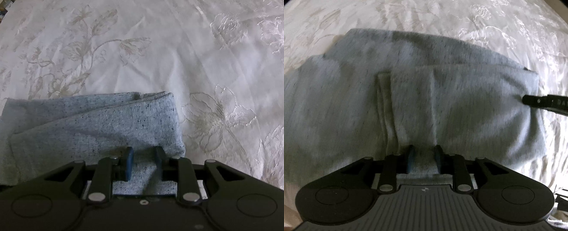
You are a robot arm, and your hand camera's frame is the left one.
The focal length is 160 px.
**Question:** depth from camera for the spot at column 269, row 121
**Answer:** The spot at column 269, row 121 sits about 13.5 cm away.

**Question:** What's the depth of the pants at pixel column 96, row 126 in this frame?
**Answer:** Looks like 16.1 cm.

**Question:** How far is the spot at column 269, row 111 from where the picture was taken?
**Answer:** Roughly 13.8 cm from the viewpoint.

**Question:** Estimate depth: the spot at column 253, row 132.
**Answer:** Roughly 14.0 cm.

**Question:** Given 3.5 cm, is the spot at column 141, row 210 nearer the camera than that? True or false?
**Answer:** false

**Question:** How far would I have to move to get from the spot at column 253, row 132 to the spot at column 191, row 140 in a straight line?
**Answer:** My estimate is 7.0 cm.

